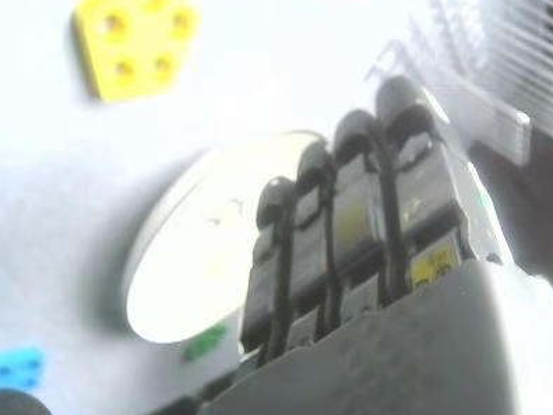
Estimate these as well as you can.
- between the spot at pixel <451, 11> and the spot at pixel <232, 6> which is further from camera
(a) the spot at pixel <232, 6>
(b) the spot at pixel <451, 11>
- (b) the spot at pixel <451, 11>
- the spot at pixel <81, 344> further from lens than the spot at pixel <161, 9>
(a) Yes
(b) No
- (a) Yes
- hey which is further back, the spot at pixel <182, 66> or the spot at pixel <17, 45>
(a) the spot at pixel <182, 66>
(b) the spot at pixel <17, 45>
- (a) the spot at pixel <182, 66>
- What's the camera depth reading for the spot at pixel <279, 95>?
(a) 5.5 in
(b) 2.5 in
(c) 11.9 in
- (c) 11.9 in
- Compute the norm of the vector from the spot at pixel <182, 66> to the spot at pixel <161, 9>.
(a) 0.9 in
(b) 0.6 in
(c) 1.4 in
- (c) 1.4 in
